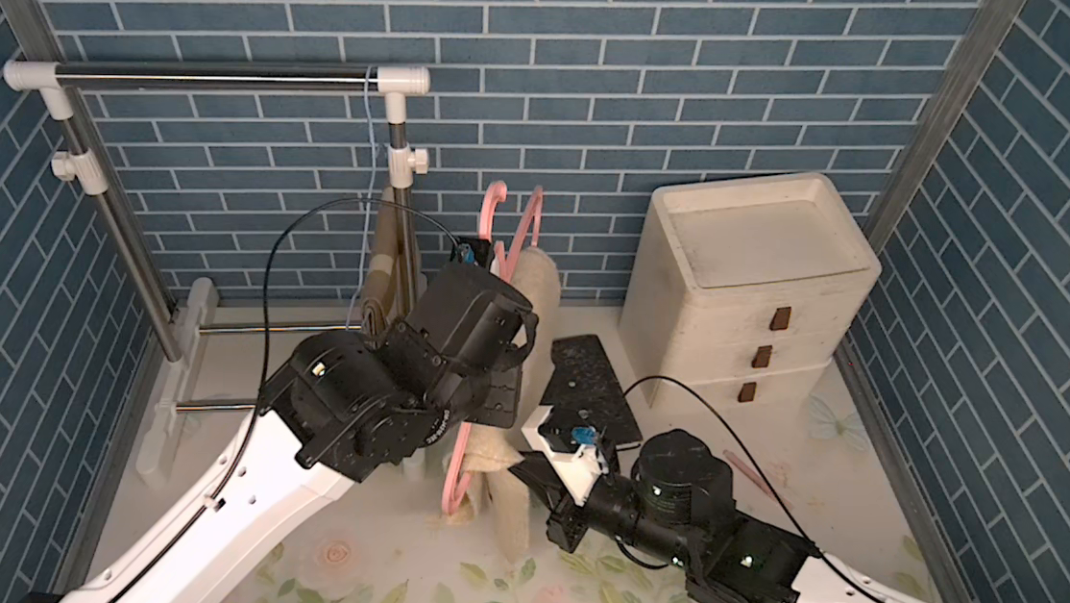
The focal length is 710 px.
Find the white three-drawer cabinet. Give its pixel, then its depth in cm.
(741, 293), 90.9 cm
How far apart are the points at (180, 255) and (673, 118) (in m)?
0.808
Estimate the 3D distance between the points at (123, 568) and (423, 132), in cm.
76.4
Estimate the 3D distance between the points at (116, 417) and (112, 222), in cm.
38.1
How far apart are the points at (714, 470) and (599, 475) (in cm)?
13.4
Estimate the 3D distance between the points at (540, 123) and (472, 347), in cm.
64.9
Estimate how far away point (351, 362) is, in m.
0.422
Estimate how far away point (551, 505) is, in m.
0.683
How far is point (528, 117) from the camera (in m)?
1.000
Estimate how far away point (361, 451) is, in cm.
41.1
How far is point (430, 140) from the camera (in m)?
1.026
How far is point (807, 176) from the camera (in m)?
1.030
